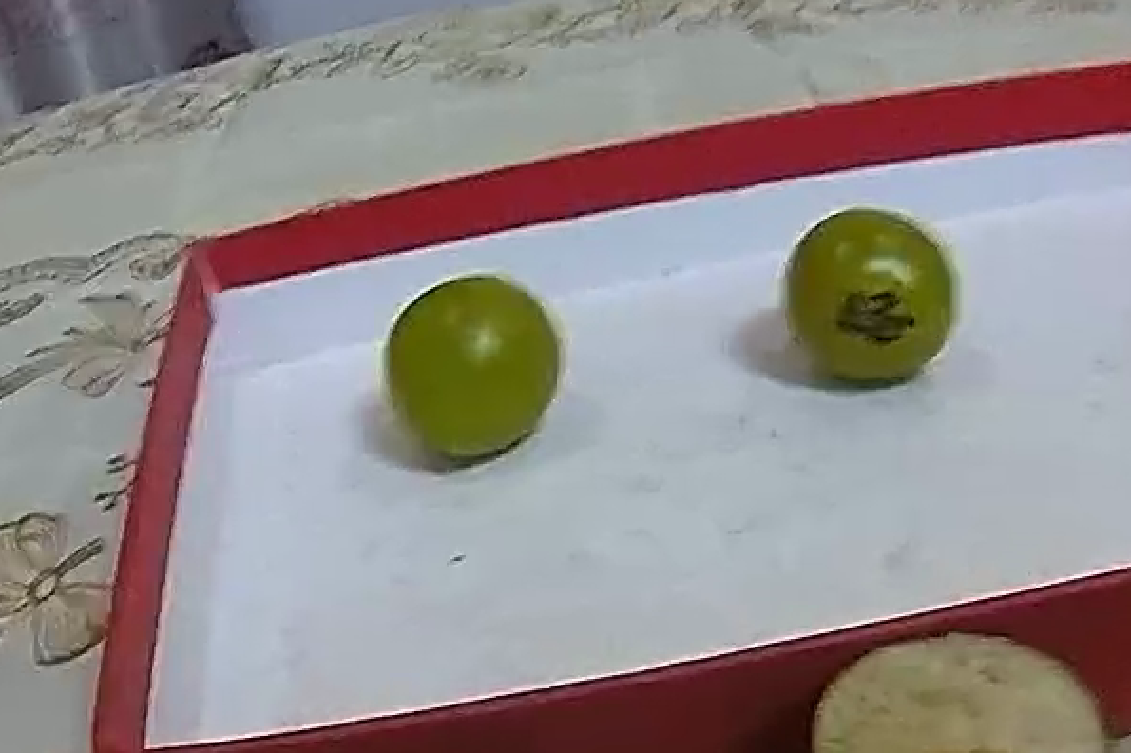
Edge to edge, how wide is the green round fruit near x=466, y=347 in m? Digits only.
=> 0.034
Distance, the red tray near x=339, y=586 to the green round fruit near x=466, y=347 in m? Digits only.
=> 0.051
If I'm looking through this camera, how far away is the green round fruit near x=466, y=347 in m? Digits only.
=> 0.265
